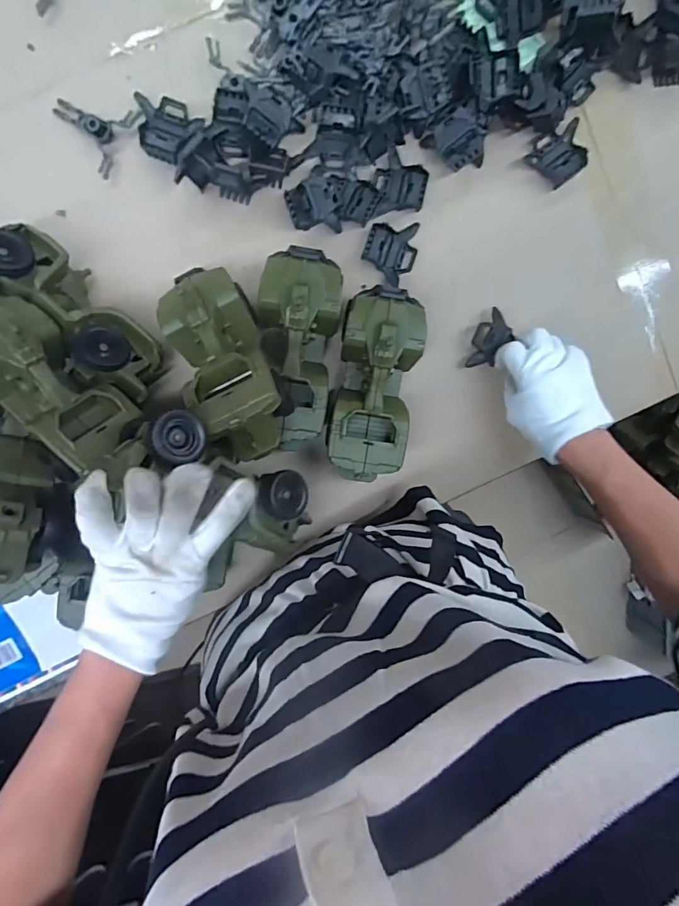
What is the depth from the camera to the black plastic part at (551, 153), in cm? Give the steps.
Opposite edges: (522, 161), (579, 118)
True span across the view ≈ 7.7 cm
Apparent span = √((579 − 522)² + (161 − 118)²) = 71 px
Focal length ≈ 470 px
Depth = focal length × true span ÷ apparent span = 470 × 7.7 ÷ 71 = 51.0 cm
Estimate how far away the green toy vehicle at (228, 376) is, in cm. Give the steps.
Opposite edges: (189, 271), (258, 458)
True span across the view ≈ 18.6 cm
Apparent span = √((258 − 189)² + (458 − 271)²) = 199 px
Depth = focal length × true span ÷ apparent span = 470 × 18.6 ÷ 199 = 43.9 cm
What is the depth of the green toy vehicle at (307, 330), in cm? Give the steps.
Opposite edges: (302, 246), (285, 450)
True span across the view ≈ 20.9 cm
Apparent span = √((302 − 285)² + (450 − 246)²) = 205 px
Depth = focal length × true span ÷ apparent span = 470 × 20.9 ÷ 205 = 47.9 cm
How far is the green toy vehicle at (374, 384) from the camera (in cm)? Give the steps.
Opposite edges: (390, 288), (360, 481)
True span across the view ≈ 20.3 cm
Apparent span = √((390 − 360)² + (481 − 288)²) = 195 px
Depth = focal length × true span ÷ apparent span = 470 × 20.3 ÷ 195 = 48.9 cm
